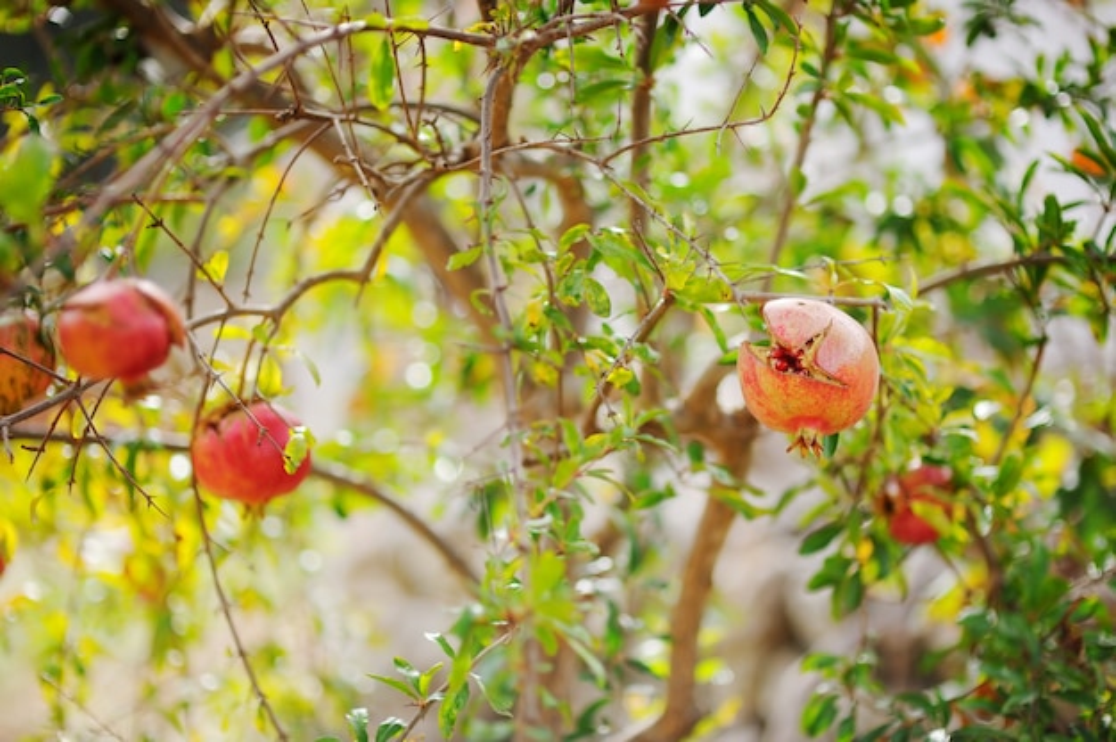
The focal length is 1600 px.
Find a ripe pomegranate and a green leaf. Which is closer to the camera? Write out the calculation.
Ripe pomegranate: pixel (808, 371), depth ≈ 93.6 cm
Green leaf: pixel (382, 74), depth ≈ 103.7 cm
Comparison: 93.6 < 103.7
Closer: ripe pomegranate
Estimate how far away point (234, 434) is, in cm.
104.7
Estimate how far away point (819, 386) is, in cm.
93.4
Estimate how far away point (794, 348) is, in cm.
94.3
